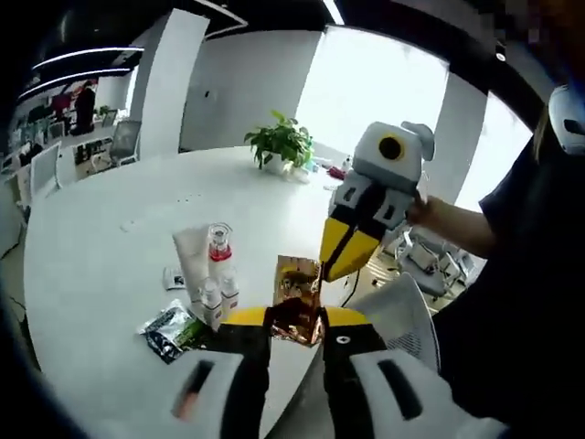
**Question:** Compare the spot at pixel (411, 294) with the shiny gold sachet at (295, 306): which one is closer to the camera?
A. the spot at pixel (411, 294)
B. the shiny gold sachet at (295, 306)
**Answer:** B. the shiny gold sachet at (295, 306)

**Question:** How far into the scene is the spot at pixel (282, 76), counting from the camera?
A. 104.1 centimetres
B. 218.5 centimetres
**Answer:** B. 218.5 centimetres

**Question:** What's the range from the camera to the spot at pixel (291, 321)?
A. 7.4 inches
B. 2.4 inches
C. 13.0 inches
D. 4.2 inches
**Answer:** D. 4.2 inches

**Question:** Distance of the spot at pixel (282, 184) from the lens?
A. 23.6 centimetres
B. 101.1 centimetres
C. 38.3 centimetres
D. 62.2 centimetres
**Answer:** B. 101.1 centimetres

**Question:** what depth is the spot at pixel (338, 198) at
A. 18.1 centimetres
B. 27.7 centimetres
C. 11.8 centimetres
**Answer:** A. 18.1 centimetres

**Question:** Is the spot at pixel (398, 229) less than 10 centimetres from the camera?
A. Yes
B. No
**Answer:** B. No

